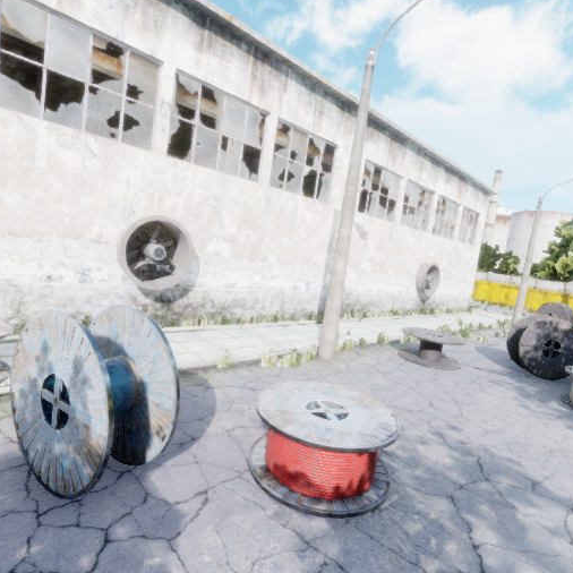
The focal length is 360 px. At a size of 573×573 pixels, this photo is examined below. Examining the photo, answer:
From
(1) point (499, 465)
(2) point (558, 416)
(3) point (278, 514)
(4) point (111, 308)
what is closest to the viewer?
(3) point (278, 514)

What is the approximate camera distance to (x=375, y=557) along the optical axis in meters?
3.88

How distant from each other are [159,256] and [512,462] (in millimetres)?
9889

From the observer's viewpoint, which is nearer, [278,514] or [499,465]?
[278,514]

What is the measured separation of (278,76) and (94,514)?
14.0 m

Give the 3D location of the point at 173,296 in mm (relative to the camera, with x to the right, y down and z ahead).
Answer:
(-3727, 304, 12153)

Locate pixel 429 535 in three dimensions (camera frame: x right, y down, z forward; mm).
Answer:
(1708, 2953, 4292)

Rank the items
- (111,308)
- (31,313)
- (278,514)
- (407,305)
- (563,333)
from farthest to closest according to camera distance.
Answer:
(407,305)
(563,333)
(31,313)
(111,308)
(278,514)

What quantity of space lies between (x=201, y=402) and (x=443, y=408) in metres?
5.44

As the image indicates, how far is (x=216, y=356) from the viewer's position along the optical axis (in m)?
9.86

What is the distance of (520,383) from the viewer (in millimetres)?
11117

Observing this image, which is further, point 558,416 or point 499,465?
point 558,416

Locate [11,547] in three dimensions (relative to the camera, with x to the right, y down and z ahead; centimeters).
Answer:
(-257, 244, 351)

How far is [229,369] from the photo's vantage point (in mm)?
8954

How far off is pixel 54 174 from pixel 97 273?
275 centimetres

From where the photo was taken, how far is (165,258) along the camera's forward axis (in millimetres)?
12022

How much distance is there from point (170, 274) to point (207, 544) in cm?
910

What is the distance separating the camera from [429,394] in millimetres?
9051

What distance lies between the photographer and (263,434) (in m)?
6.12

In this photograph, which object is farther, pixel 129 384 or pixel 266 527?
pixel 129 384

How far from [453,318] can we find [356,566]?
23099 mm

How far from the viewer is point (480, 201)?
2786 cm

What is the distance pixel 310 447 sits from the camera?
4581mm
